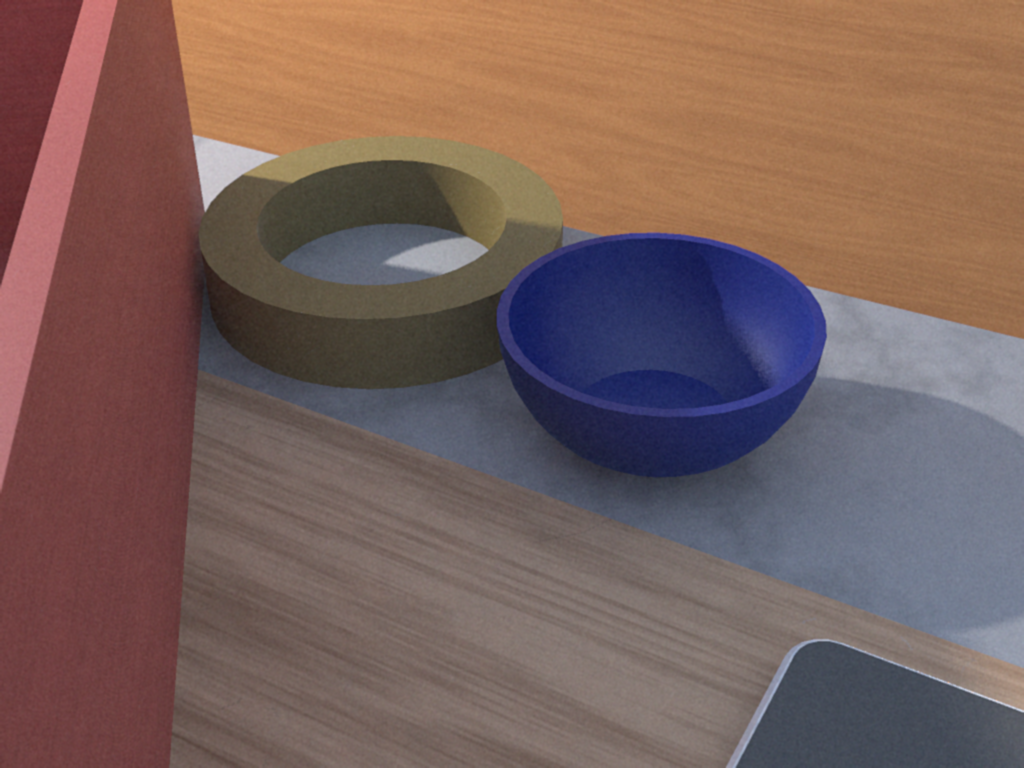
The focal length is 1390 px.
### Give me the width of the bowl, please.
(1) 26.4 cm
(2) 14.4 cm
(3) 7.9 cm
(3) 7.9 cm

